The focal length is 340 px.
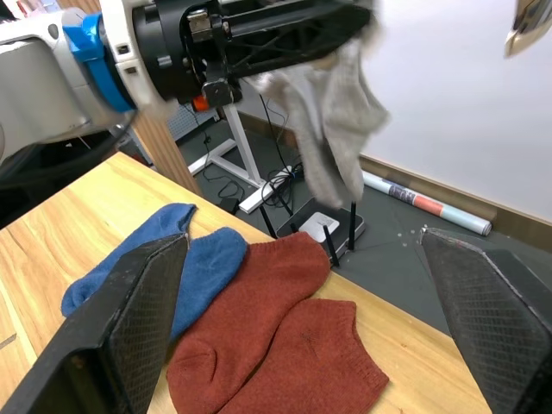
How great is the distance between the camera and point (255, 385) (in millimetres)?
254

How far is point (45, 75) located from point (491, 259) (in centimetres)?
19.4

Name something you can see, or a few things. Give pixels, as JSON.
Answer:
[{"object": "light grey sock", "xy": [332, 137]}]

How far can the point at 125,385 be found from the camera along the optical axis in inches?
2.50

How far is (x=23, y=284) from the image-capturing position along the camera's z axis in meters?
0.439

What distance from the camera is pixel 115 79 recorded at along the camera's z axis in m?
0.170

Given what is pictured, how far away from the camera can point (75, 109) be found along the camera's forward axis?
0.575 feet

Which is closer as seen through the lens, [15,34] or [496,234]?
[15,34]

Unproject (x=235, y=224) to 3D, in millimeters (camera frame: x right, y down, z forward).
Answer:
(-50, 24, 410)

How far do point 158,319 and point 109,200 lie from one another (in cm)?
51.2

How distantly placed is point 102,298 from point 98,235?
46.0 centimetres

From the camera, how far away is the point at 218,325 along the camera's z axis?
297 mm

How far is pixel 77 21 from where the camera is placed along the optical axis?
0.161 meters

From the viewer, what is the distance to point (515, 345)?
0.212 ft

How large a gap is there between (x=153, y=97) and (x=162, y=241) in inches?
4.23

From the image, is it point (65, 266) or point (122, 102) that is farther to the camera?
point (65, 266)

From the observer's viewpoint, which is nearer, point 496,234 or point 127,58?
point 127,58

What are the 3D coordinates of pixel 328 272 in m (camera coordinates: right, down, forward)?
(0.048, 0.062, 0.311)
